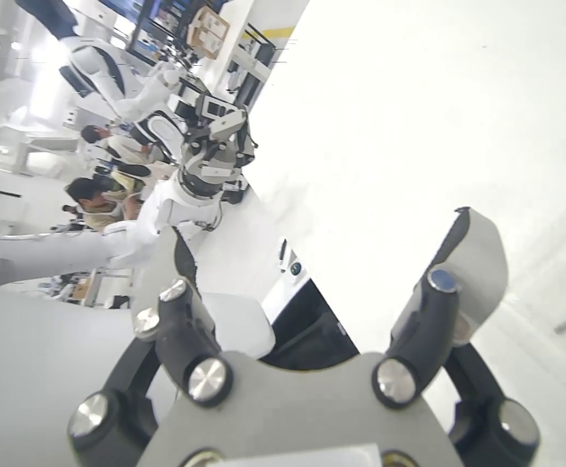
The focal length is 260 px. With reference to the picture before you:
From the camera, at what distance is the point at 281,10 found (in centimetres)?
224.3

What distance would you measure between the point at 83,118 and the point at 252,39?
14.123 feet

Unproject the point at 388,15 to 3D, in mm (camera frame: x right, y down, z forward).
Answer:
(174, -359, 355)

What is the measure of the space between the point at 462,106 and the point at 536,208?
139mm

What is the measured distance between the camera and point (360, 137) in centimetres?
35.7

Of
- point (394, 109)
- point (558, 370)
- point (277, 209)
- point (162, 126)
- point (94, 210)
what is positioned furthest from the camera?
point (94, 210)

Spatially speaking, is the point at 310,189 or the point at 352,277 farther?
the point at 310,189

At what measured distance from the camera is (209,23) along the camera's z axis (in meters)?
1.43

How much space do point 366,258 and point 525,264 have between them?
154mm

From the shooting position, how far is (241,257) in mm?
2045

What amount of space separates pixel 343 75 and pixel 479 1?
0.691ft

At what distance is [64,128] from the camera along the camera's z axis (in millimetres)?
5054

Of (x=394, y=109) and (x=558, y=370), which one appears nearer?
(x=558, y=370)

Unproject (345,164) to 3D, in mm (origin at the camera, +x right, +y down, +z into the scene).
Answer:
(103, -110, 370)

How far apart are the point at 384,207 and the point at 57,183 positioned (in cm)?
599.8

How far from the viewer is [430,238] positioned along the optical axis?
24.9 cm

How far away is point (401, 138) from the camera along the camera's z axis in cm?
29.9

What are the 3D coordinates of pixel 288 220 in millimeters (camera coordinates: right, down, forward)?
(17, -28, 455)

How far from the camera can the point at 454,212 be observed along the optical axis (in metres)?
0.23

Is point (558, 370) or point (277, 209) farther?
point (277, 209)

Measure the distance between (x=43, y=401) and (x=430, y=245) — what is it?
47.7 cm

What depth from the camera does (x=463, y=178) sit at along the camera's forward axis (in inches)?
9.16

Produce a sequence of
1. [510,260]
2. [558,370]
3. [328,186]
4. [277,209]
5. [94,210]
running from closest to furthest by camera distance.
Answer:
1. [558,370]
2. [510,260]
3. [328,186]
4. [277,209]
5. [94,210]
